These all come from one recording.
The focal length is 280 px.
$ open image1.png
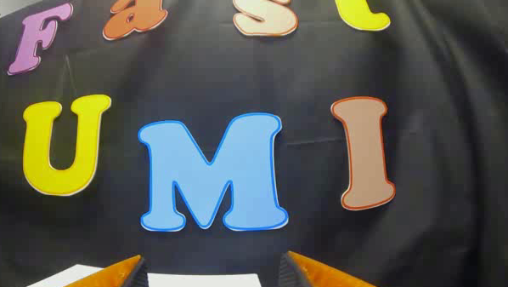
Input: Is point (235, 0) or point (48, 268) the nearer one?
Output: point (48, 268)
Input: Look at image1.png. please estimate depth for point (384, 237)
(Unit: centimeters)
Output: 57.6
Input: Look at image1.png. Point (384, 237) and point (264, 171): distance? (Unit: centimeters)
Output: 34.9
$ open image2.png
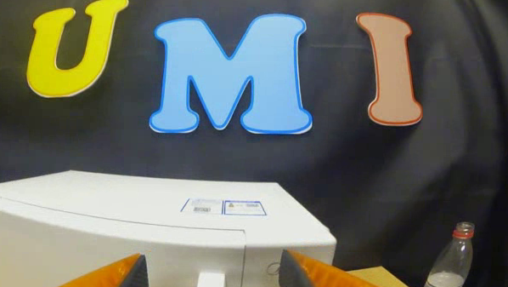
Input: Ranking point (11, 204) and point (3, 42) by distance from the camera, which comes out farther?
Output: point (3, 42)
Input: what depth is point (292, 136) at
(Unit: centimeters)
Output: 55.2
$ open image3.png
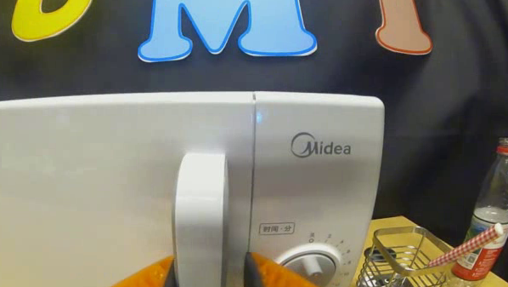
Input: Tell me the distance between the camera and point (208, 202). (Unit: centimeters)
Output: 11.1
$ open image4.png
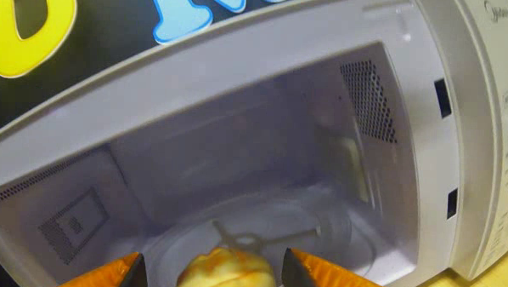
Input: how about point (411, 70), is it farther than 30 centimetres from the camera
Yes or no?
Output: no
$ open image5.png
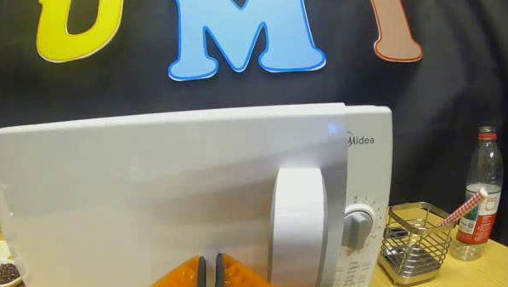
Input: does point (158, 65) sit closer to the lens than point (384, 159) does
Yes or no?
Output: no
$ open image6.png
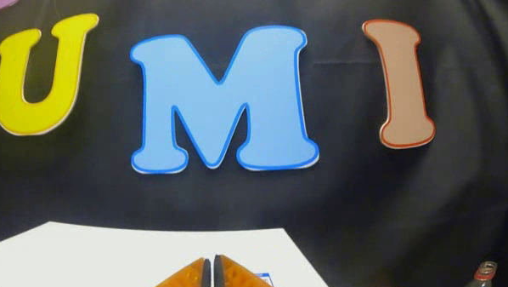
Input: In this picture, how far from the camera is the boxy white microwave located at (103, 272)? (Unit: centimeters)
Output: 22.3
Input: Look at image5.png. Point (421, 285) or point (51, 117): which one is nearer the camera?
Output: point (421, 285)
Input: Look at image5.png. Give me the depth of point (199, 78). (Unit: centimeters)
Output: 56.9
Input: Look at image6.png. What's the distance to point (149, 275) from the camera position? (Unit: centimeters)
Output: 23.6
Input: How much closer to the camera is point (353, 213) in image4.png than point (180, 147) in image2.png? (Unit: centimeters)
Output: 28.9
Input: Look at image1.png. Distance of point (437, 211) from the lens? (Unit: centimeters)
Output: 57.2
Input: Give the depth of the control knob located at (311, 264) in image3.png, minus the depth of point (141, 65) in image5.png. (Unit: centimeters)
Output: -42.5
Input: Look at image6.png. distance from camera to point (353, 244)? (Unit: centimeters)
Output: 48.1
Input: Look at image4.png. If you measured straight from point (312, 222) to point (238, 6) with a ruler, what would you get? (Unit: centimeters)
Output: 39.2
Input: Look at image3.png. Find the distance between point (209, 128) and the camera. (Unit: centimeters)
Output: 13.4
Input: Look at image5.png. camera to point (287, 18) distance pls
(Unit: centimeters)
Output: 56.0
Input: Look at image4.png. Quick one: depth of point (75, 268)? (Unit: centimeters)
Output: 18.4
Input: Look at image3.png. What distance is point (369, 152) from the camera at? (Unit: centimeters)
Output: 14.7
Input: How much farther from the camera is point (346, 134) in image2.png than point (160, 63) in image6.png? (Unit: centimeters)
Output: 7.4
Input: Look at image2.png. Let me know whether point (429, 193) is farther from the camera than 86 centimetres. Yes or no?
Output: no
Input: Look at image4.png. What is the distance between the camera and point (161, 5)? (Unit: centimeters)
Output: 41.0
